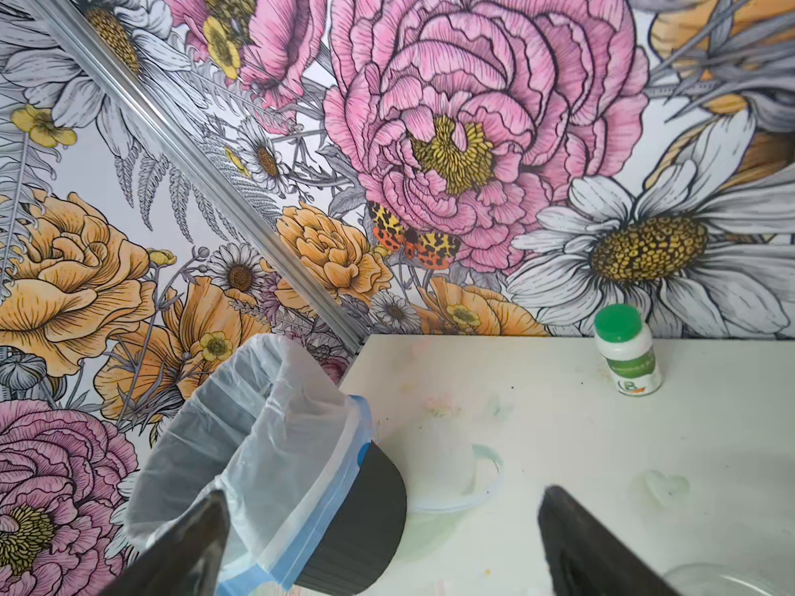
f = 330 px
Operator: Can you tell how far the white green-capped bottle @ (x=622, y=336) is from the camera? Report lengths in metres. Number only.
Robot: 0.338
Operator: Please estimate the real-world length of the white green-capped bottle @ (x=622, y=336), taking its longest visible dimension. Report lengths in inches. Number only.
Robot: 4.2
